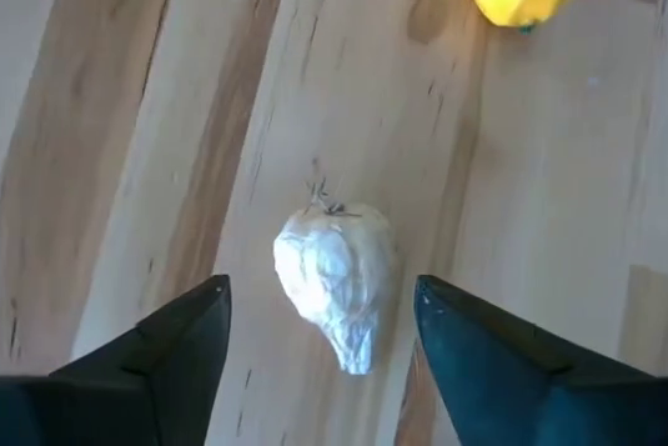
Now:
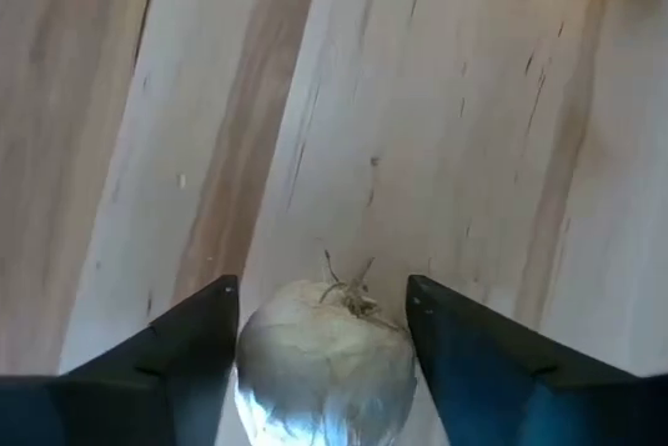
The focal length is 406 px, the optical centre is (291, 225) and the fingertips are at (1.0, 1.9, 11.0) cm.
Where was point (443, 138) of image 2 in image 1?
[367, 144]
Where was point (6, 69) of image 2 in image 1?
[55, 100]
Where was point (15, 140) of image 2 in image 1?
[58, 153]
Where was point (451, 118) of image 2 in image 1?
[373, 130]
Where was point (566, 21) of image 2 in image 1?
[457, 62]
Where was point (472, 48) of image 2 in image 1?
[388, 80]
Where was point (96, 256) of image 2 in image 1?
[110, 237]
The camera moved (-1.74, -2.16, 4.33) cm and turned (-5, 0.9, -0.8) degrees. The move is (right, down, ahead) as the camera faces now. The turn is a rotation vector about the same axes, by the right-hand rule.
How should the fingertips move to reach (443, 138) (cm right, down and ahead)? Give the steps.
Same point in image 1: (367, 144)
Lens distortion: small
Without the rotation = (367, 144) rotated by (5, -0.9, 0.8) degrees = (363, 108)
Parallax in x = 363 - 443 = -80 px
Pixels from centre = 363 - 291 = 72 px
Depth = (focal length * move right - pixels from centre * move ahead) / parallax = (406 * (-1.74) - 72 * 4.33) / (-80) = (-706.44 - 311.76) / (-80) = -1018.2 / (-80) = 12.7 cm
Right of the camera = (x - centre x) * depth / focal length = (443 - 291) * 12.7 / 406 = 4.8 cm
Down from the camera = (y - centre y) * depth / focal length = (138 - 225) * 12.7 / 406 = -2.7 cm
Offset = (right, down, depth) - fingertips = (4.8, -2.7, 12.7) - (1.0, 1.9, 11.0) = (3.8, -4.6, 1.7) cm
Between the fingers? no
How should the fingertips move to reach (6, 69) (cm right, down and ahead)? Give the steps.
Same point in image 1: (55, 100)
Lens distortion: small
Without the rotation = (55, 100) rotated by (5, -0.9, 0.8) degrees = (41, 55)
Parallax in x = 41 - 6 = 35 px
Pixels from centre = 41 - 291 = -250 px
Depth = (focal length * move right - pixels from centre * move ahead) / parallax = (406 * (-1.74) - (-250) * 4.33) / 35 = (-706.44 - (-1082.5)) / 35 = 376.06 / 35 = 10.7 cm
Right of the camera = (x - centre x) * depth / focal length = (6 - 291) * 10.7 / 406 = -7.5 cm
Down from the camera = (y - centre y) * depth / focal length = (69 - 225) * 10.7 / 406 = -4.1 cm
Offset = (right, down, depth) - fingertips = (-7.5, -4.1, 10.7) - (1.0, 1.9, 11.0) = (-8.5, -6.0, -0.3) cm
Between the fingers? no
